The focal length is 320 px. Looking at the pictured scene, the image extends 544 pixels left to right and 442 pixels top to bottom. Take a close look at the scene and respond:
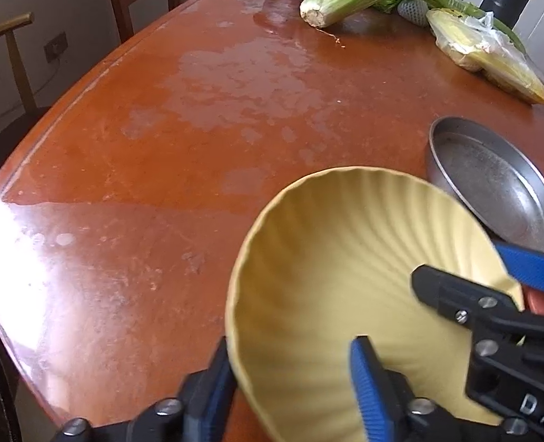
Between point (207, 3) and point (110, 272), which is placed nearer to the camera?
point (110, 272)

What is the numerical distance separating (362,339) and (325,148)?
0.434ft

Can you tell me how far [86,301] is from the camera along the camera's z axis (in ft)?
0.416

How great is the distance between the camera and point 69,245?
14.1 cm

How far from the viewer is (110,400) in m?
0.105

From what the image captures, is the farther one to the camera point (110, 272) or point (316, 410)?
point (110, 272)

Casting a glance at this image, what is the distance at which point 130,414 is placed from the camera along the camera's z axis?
0.103 meters

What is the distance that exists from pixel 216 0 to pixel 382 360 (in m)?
0.458

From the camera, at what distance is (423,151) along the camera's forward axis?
0.741ft

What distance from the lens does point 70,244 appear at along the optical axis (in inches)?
5.56

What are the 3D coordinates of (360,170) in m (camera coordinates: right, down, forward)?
(0.044, -0.026, 0.159)

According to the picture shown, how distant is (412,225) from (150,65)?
24.1cm

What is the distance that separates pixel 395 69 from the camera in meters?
0.309

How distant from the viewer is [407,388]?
0.263 ft

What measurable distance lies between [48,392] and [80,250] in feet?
0.229

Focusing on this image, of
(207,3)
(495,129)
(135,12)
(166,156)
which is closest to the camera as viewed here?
(166,156)

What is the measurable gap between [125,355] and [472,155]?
0.941ft

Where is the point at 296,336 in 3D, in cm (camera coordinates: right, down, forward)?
(0.9, 4.4, 11.8)

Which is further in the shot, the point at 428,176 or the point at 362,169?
the point at 428,176

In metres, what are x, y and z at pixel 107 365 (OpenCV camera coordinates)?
(-0.070, 0.058, 0.113)

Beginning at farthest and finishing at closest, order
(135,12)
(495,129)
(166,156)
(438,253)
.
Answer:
(135,12), (495,129), (166,156), (438,253)

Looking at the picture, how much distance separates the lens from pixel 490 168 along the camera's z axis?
23.2cm

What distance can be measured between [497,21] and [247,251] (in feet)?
2.451
